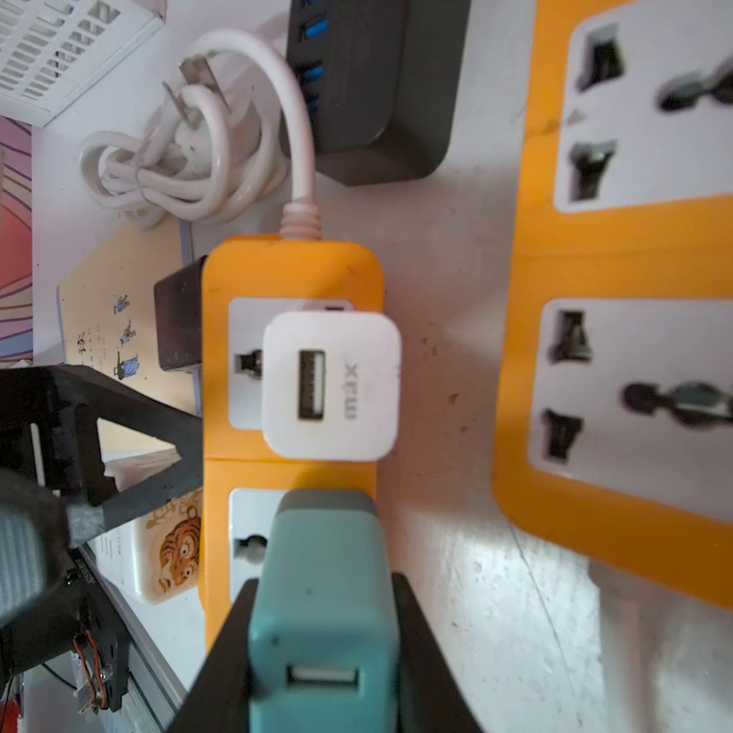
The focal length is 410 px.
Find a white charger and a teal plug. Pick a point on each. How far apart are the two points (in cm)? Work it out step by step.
White charger: at (333, 384), depth: about 9.5 cm
Teal plug: at (326, 557), depth: about 8.5 cm
Offset in the image plane: about 3.3 cm
Depth offset = 9.5 - 8.5 = 1.0 cm
Total distance = sqrt(offset in the image plane^2 + depth offset^2) = sqrt(3.3^2 + 1.0^2) = 3.4 cm
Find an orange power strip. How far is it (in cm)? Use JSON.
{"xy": [290, 272], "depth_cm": 11.3}
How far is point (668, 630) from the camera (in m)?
0.098
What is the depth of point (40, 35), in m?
0.285
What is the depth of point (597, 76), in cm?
8.0
